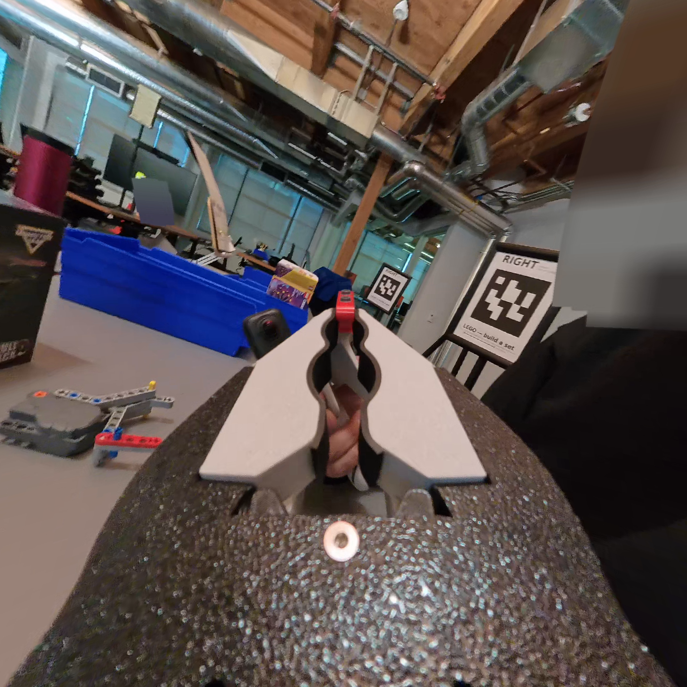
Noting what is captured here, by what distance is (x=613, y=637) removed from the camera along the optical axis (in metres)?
0.043

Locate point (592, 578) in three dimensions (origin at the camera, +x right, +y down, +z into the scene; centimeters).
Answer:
(4.2, 4.0, 4.9)

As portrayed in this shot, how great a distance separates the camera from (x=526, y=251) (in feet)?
2.493

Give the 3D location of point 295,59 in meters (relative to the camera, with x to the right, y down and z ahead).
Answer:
(-0.577, -3.411, 3.458)

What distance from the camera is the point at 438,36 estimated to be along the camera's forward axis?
2.749 metres

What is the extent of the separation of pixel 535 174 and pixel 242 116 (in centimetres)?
460.3

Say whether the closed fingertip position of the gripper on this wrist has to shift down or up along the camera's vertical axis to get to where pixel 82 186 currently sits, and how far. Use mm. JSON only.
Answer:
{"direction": "up", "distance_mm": 1384}

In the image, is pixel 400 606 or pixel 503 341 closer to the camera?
pixel 400 606

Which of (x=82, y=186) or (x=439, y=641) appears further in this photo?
(x=82, y=186)

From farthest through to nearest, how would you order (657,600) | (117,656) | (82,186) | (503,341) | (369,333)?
(82,186) → (503,341) → (657,600) → (369,333) → (117,656)

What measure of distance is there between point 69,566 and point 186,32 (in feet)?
14.725

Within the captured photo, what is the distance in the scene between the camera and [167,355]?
405 mm

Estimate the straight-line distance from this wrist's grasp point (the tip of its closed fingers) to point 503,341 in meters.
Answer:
0.746

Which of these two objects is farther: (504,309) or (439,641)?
(504,309)

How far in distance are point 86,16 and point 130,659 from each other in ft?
23.146

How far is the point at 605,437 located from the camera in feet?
0.861

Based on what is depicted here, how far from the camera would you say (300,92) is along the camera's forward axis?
3.118m

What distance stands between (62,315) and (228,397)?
0.456 m

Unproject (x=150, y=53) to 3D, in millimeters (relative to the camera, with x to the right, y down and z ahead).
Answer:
(-2908, -4377, 4351)

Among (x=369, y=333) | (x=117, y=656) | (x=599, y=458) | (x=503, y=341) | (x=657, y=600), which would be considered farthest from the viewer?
(x=503, y=341)

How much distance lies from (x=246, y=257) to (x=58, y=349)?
272.8 cm

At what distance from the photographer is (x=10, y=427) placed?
18.9cm

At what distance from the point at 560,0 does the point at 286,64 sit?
8.276 feet

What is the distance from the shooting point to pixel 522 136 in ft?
9.692

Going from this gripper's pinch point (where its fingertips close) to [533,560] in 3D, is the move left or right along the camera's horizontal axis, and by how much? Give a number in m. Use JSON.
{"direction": "right", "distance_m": 0.034}

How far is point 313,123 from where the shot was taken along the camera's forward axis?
15.653ft

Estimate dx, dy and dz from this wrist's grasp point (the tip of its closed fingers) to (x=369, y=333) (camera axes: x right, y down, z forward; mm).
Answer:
(10, 10, -37)
